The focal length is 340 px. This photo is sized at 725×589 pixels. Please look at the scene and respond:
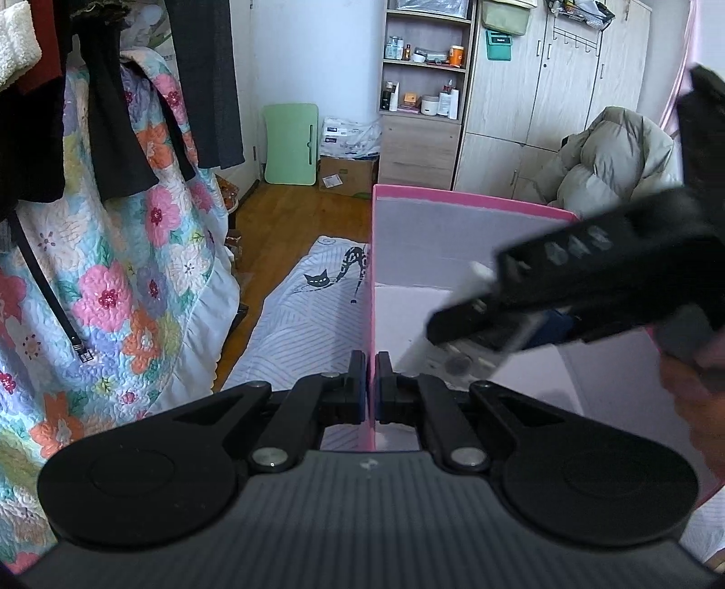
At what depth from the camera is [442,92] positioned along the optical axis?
169.6 cm

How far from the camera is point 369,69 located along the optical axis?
5.826 ft

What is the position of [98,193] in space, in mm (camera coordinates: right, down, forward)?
(-579, -186, 538)

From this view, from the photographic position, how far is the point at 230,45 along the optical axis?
24.09 inches

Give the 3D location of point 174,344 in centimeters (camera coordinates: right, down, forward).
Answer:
(-55.0, 18.2, 83.9)

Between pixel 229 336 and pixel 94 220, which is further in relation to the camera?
pixel 229 336

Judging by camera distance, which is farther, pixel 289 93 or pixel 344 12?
pixel 289 93

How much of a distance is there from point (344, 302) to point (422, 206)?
0.117 meters

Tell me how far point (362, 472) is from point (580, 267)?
0.085 metres

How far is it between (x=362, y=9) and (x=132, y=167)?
5.614 feet

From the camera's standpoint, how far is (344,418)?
0.318 feet

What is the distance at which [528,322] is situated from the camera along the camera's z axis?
0.434ft

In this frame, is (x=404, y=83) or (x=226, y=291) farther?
(x=404, y=83)

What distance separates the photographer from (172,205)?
0.813 m

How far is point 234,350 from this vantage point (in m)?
1.122

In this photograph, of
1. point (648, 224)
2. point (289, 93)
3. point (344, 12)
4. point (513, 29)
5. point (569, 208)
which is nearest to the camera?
point (648, 224)

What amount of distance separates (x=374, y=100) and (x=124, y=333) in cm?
186.8

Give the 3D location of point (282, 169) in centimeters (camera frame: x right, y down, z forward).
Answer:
(-61.0, -77.7, 225.1)

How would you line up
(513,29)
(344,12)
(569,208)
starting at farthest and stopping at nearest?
(344,12), (513,29), (569,208)

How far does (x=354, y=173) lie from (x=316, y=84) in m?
0.644

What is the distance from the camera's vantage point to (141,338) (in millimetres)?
658

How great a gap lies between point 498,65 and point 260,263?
1609 mm

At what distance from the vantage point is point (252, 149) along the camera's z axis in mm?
2088
